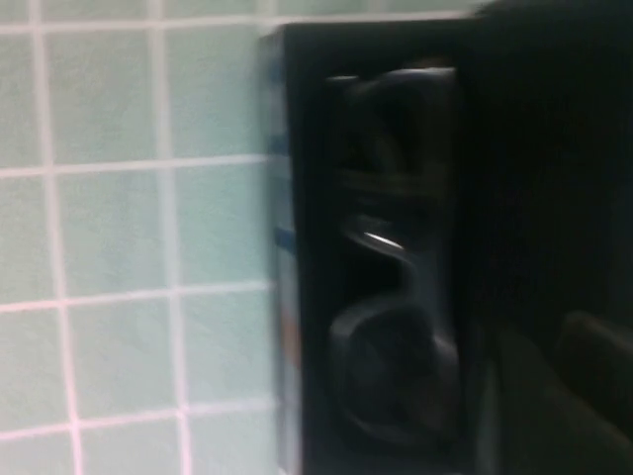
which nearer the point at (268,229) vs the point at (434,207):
point at (434,207)
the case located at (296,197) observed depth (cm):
20.1
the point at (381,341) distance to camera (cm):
20.2
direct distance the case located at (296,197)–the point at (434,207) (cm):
4.6
